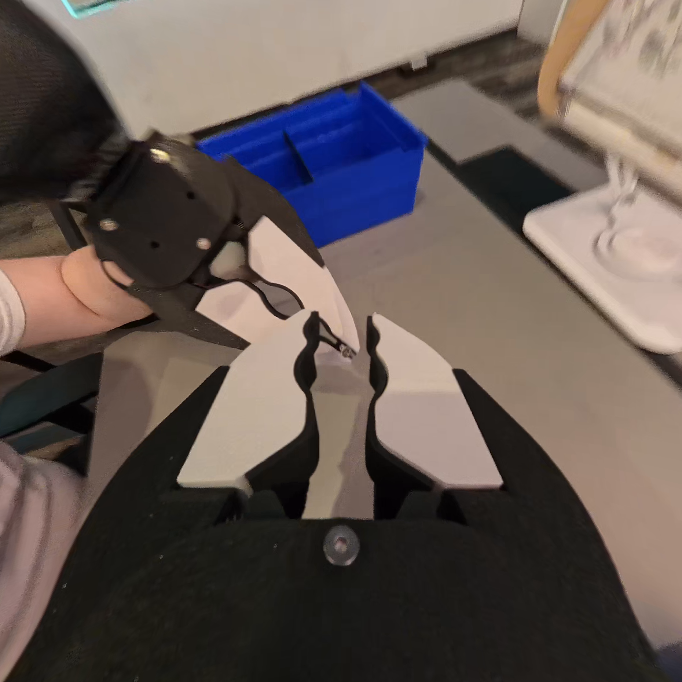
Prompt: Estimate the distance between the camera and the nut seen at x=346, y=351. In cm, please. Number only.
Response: 18.3

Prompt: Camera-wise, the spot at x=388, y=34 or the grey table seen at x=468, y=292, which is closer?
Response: grey table seen at x=468, y=292

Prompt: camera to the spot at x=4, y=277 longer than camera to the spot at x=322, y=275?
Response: Yes.

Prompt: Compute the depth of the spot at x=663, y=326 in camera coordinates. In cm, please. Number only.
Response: 29.6

